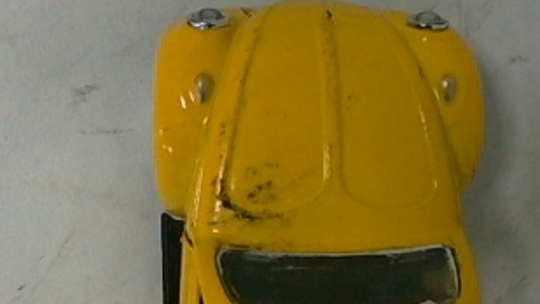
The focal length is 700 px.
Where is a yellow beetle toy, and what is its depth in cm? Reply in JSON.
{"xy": [327, 278], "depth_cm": 8.0}
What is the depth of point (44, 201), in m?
0.108
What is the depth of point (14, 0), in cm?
10.4
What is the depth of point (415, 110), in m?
0.087
